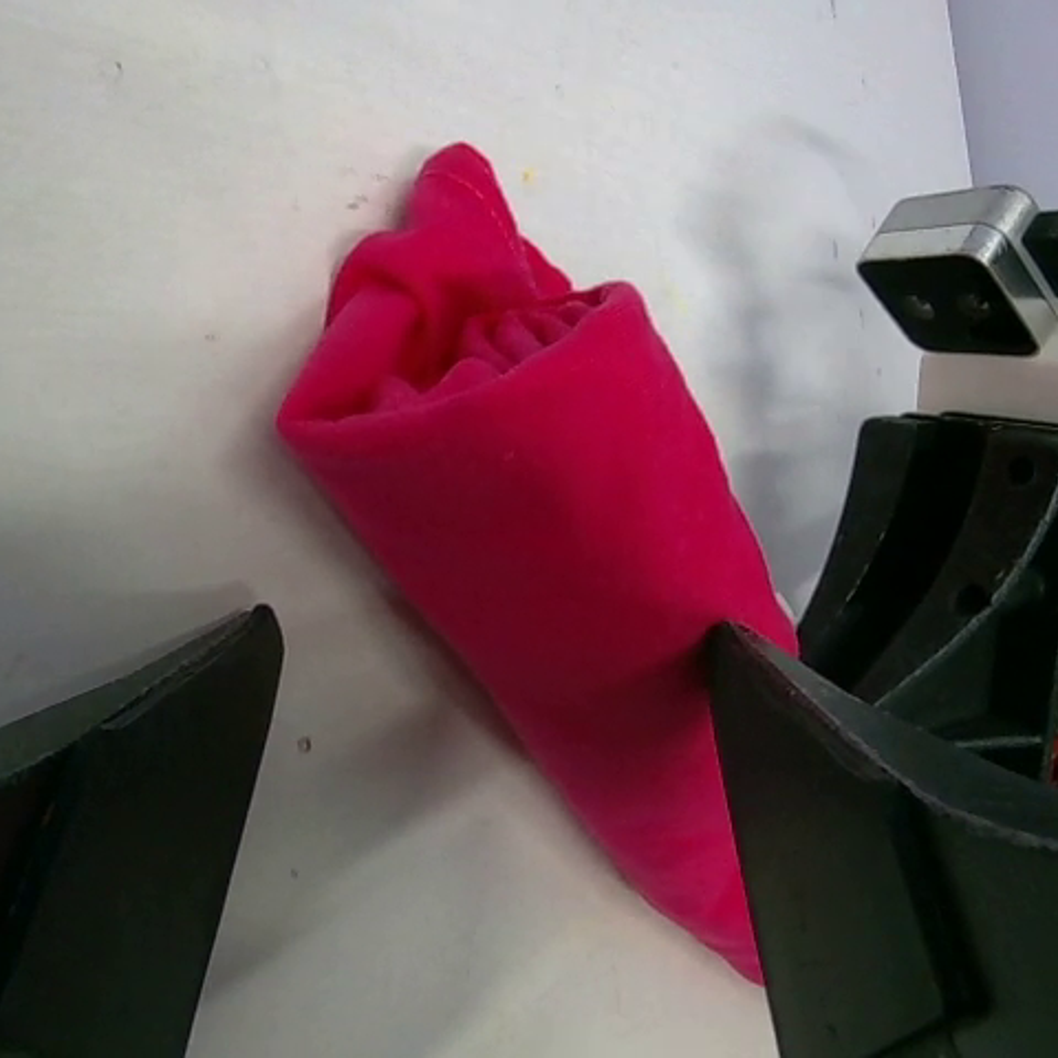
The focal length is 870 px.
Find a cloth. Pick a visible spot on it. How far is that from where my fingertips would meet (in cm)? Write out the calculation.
Where the fingertips would meet: at (491, 637), depth ≈ 14.9 cm
Cloth: at (497, 419), depth ≈ 13.4 cm
Ahead = object depth − fingertip depth = 13.4 − 14.9 = -1.5 cm
Right of the fingertips ≈ 0.1 cm
Down from the fingertips ≈ -3.5 cm
Distance = √(ahead² + right² + down²) = √((-1.5)² + 0.1² + (-3.5)²) = 3.8 cm
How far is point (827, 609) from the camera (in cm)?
24.5
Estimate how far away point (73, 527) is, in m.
0.13
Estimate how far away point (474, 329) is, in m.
0.17
